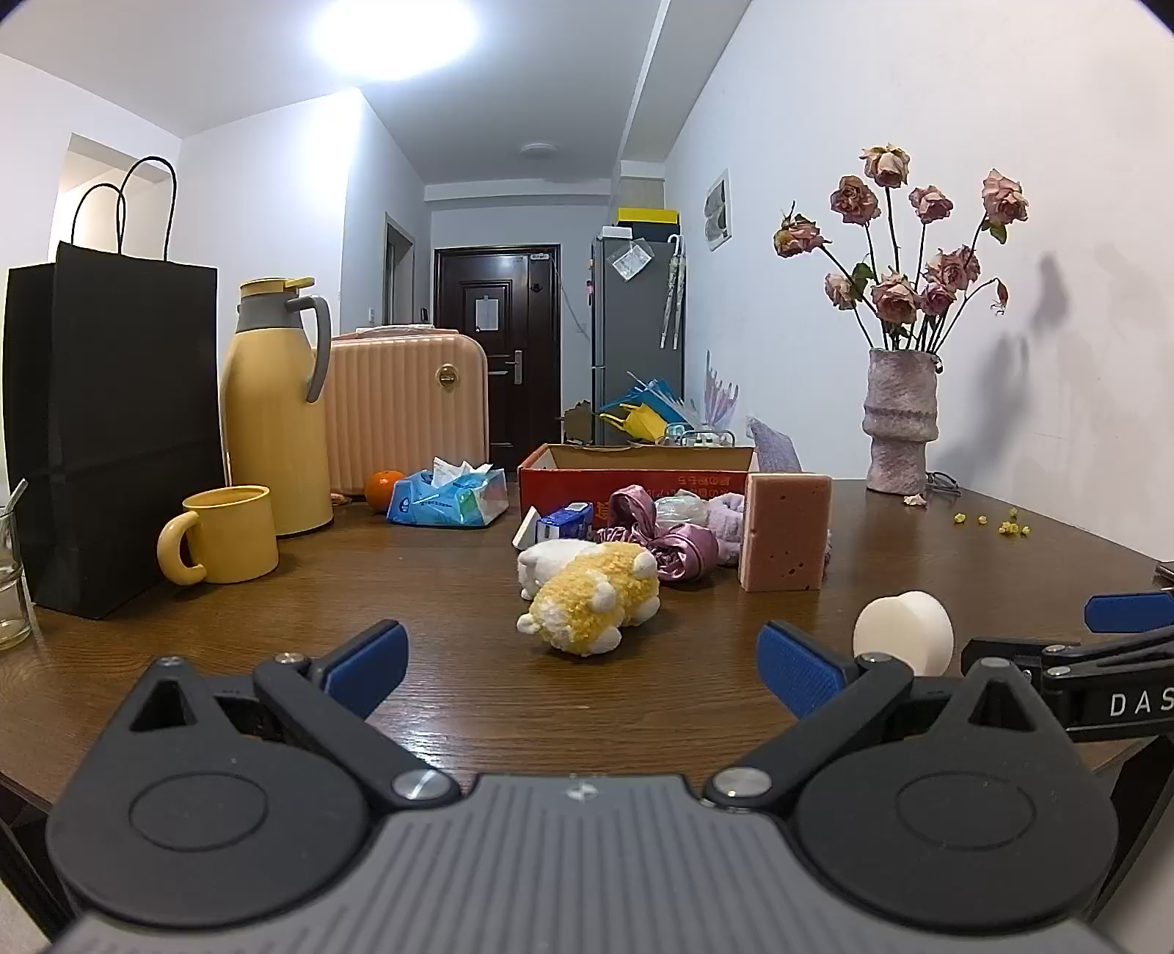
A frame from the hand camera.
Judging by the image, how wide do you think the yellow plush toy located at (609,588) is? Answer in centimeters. A grasp on the yellow plush toy located at (609,588) requires a jaw opening of about 5.5 cm.
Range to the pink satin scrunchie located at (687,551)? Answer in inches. Seen from the camera, the pink satin scrunchie located at (687,551) lies at a depth of 17.5 in.
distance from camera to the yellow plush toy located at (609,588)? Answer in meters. The camera sees the yellow plush toy located at (609,588) at a depth of 0.338 m.
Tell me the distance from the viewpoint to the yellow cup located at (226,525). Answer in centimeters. The z-distance from the camera to the yellow cup located at (226,525) is 42.7 cm.
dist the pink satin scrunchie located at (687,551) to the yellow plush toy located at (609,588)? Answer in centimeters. Between the pink satin scrunchie located at (687,551) and the yellow plush toy located at (609,588), the distance is 12.7 cm.
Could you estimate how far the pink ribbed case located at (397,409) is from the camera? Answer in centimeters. The camera is separated from the pink ribbed case located at (397,409) by 73.9 cm.
